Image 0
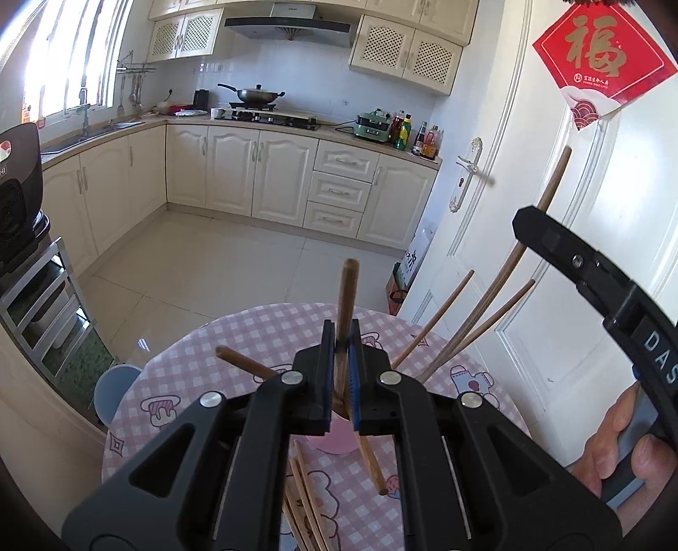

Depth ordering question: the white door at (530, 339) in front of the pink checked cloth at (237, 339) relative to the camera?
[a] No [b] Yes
[a] No
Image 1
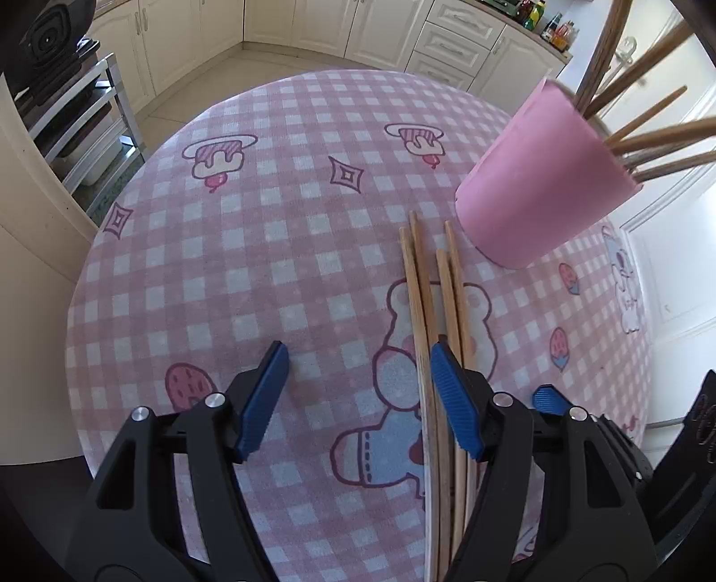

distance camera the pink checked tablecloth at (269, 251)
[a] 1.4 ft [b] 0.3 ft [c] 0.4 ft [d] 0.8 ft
[c] 0.4 ft
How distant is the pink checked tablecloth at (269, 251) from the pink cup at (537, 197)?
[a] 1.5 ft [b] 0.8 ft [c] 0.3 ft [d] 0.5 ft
[d] 0.5 ft
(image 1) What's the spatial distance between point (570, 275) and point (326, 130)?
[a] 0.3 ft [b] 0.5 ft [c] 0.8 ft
[c] 0.8 ft
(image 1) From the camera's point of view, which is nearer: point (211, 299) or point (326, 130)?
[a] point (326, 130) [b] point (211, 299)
[b] point (211, 299)
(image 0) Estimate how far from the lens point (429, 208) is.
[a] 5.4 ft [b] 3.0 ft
[a] 5.4 ft
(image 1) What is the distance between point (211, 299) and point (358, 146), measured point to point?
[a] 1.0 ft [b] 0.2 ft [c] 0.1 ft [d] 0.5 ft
[d] 0.5 ft
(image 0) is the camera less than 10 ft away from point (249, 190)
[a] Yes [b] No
[a] Yes
